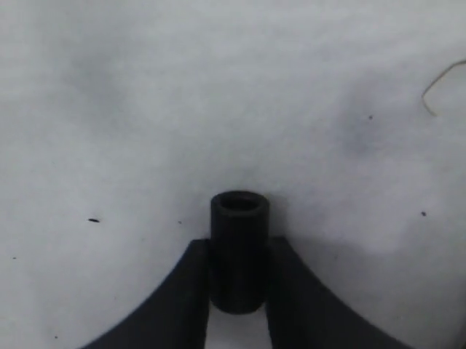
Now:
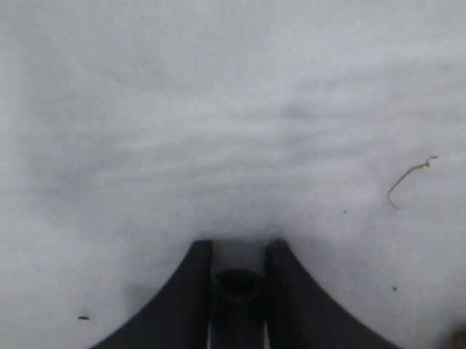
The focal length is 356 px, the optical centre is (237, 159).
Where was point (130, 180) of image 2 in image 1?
[138, 74]
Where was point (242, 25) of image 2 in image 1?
out of view
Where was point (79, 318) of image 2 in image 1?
[89, 220]
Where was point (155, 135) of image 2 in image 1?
[163, 22]
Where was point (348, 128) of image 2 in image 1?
[380, 12]
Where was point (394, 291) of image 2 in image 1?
[423, 217]
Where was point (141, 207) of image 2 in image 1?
[149, 105]
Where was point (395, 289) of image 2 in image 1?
[423, 214]
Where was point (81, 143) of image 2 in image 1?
[90, 31]
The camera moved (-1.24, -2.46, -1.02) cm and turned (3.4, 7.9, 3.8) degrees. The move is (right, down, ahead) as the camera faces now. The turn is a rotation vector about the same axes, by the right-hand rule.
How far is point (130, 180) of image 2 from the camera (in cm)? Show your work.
Match in image 1: (138, 74)
Lens distortion: small
With the camera's turn undone = (138, 74) rotated by (-3.4, -7.9, -3.8) degrees = (79, 101)
Disparity in y = 101 - 180 = -79 px
Pixels from centre = 101 - 159 = -58 px
Depth = (focal length * move down - pixels from centre * move ahead) / disparity = (356 * (-2.46) - (-58) * (-1.02)) / (-79) = (-875.76 - 59.16) / (-79) = -934.92 / (-79) = 11.8 cm
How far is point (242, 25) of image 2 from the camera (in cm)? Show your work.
Match in image 1: out of view, so can't triangulate
Depth by eye ~ 10.3 cm
